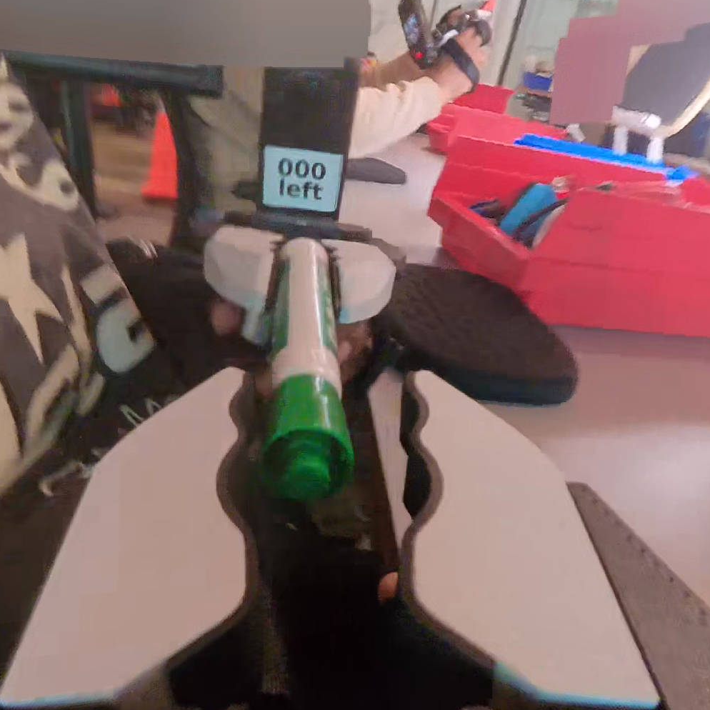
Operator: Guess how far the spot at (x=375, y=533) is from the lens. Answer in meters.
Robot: 0.229
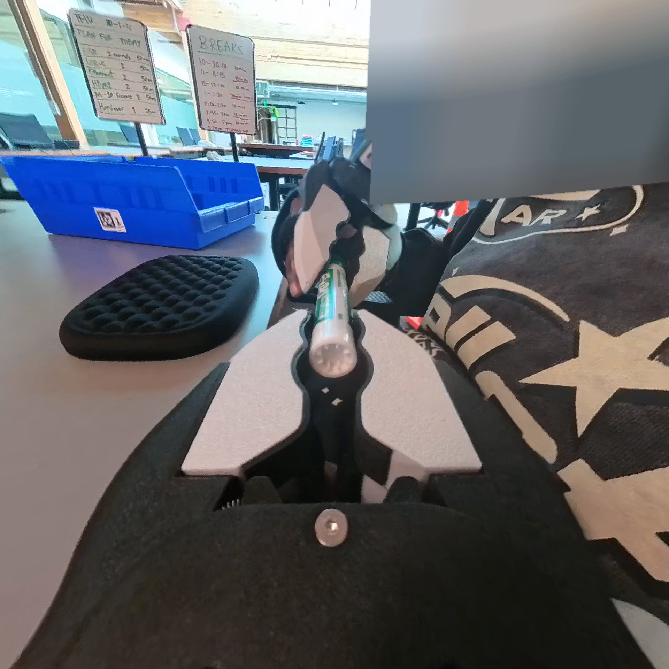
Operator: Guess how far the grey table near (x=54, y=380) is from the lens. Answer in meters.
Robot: 0.176
